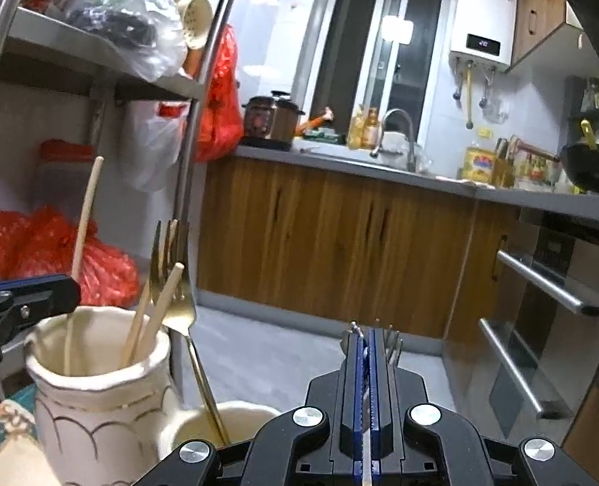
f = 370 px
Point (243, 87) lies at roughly 1.8 m from the camera.
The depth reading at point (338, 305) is 1.6 m.
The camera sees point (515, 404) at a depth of 0.7 m.
